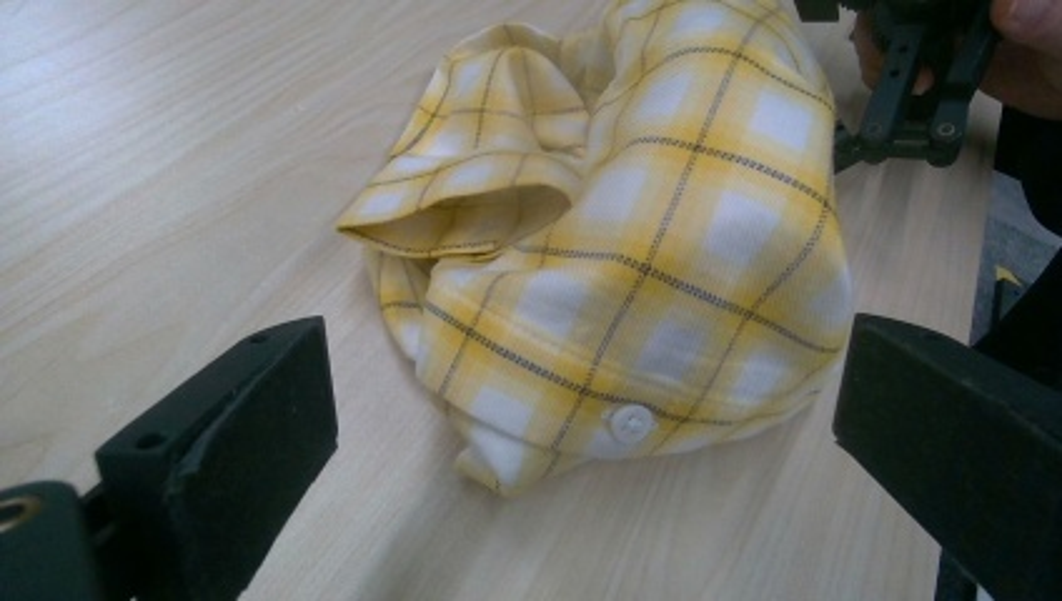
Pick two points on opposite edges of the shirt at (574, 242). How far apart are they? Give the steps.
True size ≈ 13.2 cm
Endpoints: (375, 290), (833, 180)
Apparent size = √((833 - 375)² + (290 - 180)²) = 471 px
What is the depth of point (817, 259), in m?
0.11
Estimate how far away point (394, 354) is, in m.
0.17
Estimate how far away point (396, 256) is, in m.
0.18
